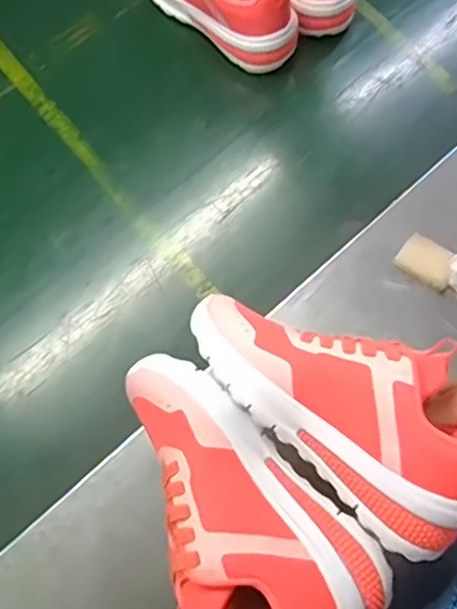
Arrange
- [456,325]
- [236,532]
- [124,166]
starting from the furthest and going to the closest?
[124,166]
[456,325]
[236,532]

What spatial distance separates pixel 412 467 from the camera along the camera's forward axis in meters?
0.377

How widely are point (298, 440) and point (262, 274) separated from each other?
233 mm

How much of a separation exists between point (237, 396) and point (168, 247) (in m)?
0.230

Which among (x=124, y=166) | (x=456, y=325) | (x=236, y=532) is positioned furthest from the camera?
(x=124, y=166)

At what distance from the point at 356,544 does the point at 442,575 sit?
7.29 inches

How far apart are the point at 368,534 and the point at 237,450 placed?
0.315ft

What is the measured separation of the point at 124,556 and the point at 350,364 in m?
0.253

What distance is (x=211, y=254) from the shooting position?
1.948 ft

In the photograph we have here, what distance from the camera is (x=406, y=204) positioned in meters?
0.580

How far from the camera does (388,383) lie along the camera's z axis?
384 millimetres

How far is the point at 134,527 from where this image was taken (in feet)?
1.679

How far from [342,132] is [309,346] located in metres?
0.327

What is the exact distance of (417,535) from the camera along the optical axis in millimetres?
377

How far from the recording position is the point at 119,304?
1.926 ft

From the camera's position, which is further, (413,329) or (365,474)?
(413,329)

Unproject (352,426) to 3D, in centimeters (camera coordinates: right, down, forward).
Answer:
(7.9, 7.7, 39.3)

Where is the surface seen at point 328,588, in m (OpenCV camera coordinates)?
(0.059, 0.166, 0.368)

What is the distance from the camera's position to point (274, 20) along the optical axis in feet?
1.940

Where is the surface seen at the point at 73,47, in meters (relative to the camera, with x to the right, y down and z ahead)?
(-0.171, -0.285, 0.679)

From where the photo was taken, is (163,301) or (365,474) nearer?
(365,474)

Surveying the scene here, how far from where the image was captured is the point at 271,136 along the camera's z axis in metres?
0.643
